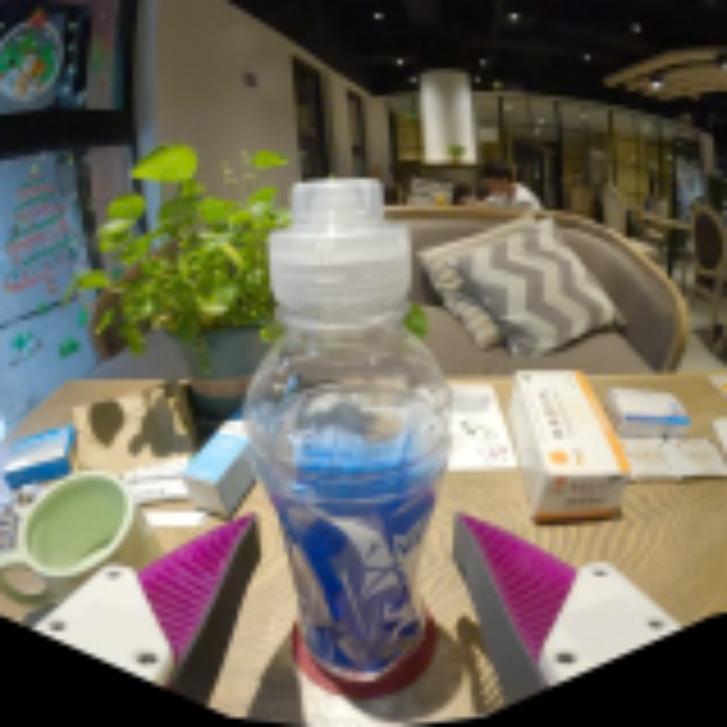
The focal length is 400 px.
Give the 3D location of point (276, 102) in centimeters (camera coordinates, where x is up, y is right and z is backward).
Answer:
(207.4, -68.3, -262.3)

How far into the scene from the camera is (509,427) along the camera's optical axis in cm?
39.3

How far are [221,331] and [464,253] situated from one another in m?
0.982

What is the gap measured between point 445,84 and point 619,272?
14.568 ft

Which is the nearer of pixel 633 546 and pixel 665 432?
pixel 633 546

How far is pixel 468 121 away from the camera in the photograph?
13.847 ft

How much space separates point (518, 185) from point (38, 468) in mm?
2894

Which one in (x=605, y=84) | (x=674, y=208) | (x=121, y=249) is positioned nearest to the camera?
(x=121, y=249)

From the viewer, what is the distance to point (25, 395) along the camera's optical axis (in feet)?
3.126

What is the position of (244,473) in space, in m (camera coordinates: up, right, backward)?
(-0.095, -0.103, -0.326)

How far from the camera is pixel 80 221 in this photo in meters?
1.179

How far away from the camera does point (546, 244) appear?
111.2cm

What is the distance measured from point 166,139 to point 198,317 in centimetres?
169.5

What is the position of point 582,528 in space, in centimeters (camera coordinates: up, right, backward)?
(-13.0, 17.5, -26.2)

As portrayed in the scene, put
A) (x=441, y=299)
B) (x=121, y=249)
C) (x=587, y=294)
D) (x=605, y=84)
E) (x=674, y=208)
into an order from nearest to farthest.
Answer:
(x=121, y=249)
(x=587, y=294)
(x=441, y=299)
(x=605, y=84)
(x=674, y=208)

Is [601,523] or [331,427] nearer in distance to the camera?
[331,427]

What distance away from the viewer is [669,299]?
84.5 cm

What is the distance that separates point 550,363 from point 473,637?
0.892 metres

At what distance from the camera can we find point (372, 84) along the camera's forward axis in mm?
4919

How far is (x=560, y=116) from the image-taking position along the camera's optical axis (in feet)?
15.368

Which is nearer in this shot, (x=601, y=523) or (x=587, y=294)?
(x=601, y=523)

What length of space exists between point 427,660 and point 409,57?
5.779 meters

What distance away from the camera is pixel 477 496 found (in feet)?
1.021
